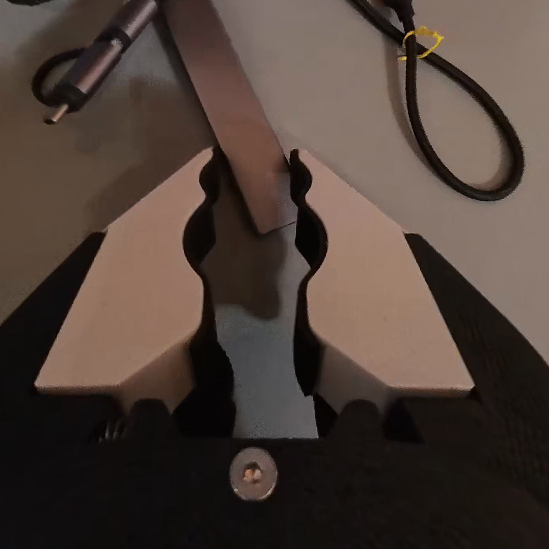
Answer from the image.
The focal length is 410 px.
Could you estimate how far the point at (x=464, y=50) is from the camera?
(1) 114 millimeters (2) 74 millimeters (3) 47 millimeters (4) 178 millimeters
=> (4)
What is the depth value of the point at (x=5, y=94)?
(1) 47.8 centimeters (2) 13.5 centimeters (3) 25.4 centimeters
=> (2)
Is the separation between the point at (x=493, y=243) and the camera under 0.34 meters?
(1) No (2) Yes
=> (2)
